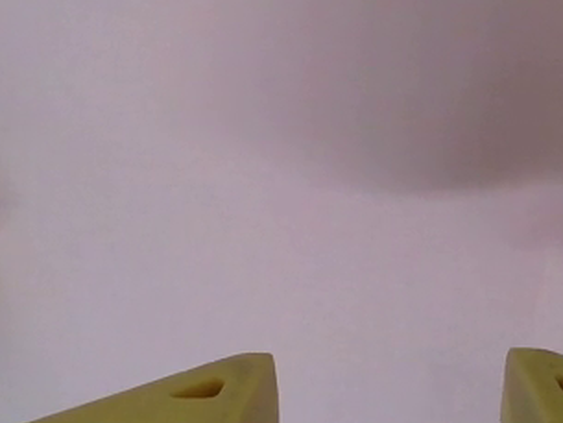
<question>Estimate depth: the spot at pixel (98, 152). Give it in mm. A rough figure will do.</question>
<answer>156</answer>
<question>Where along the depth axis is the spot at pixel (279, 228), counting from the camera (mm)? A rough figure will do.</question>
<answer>138</answer>
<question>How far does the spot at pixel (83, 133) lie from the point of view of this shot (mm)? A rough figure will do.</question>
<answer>156</answer>
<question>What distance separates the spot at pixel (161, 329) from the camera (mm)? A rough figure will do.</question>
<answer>169</answer>
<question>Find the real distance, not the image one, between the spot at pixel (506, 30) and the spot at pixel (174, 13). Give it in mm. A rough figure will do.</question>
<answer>61</answer>
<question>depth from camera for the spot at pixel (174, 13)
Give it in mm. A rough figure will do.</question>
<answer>130</answer>
